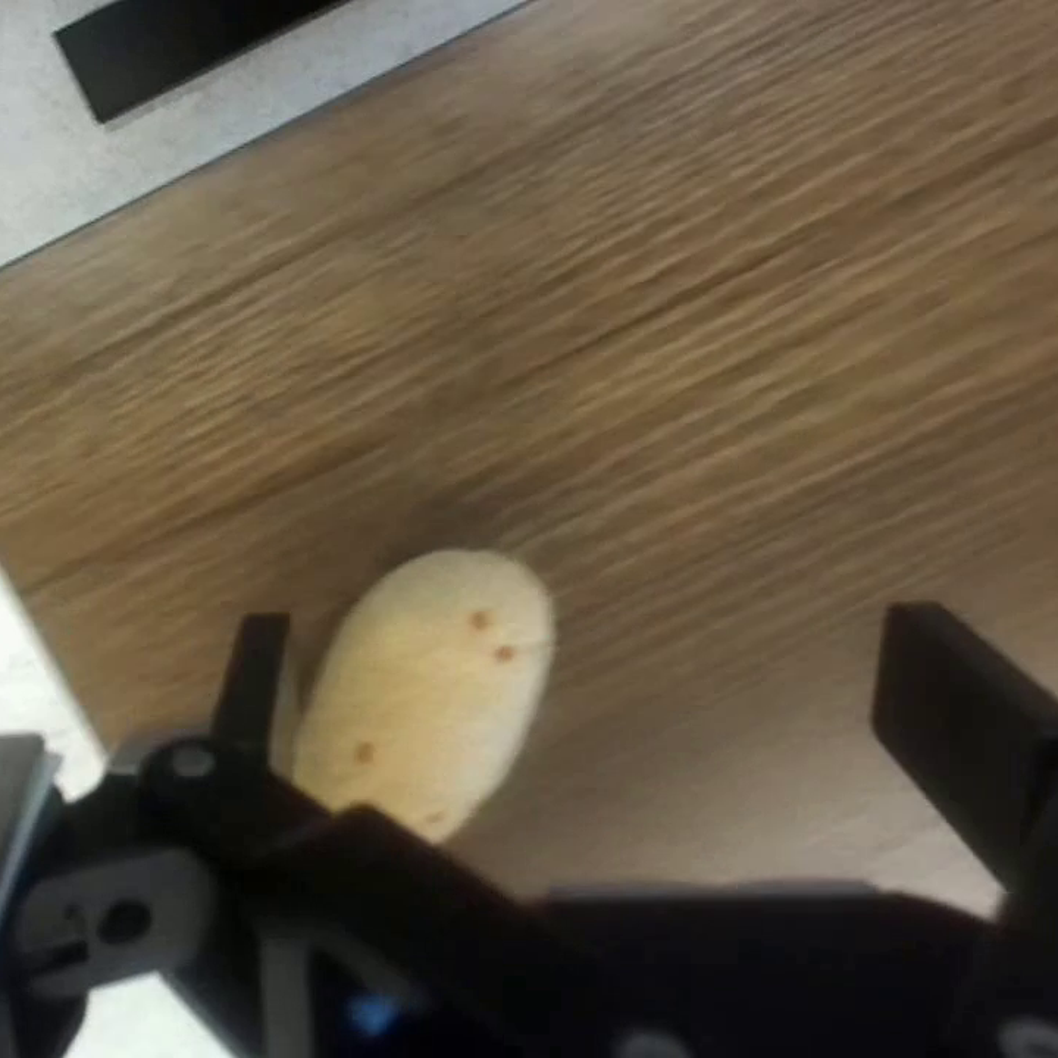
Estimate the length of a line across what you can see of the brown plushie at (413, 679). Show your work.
True size ≈ 4.3 cm
Endpoints: (328, 647), (531, 725)
Apparent size = √((531 - 328)² + (725 - 647)²) = 217 px
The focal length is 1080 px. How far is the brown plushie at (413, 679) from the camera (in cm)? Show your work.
Distance from the camera = focal length × true size / apparent size = 1080 × 4.3 / 217 = 21.4 cm
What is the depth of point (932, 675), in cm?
14.0
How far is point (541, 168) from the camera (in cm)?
19.9
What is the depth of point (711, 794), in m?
0.229
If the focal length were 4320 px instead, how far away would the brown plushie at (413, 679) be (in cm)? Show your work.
Distance from the camera = focal length × true size / apparent size = 4320 × 4.3 / 217 = 85.6 cm
